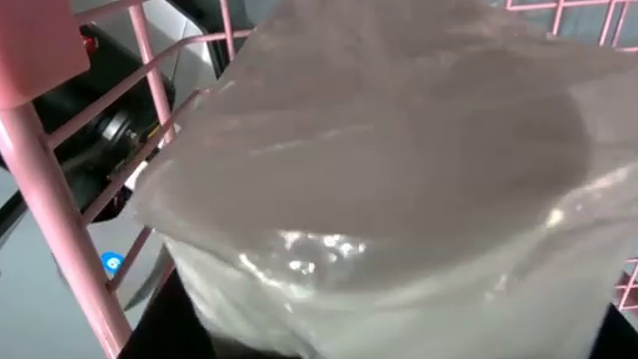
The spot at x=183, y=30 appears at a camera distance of 54.9 cm.
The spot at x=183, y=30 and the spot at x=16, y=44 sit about 49.3 cm from each other.
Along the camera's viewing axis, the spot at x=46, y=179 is 10.9 cm out.
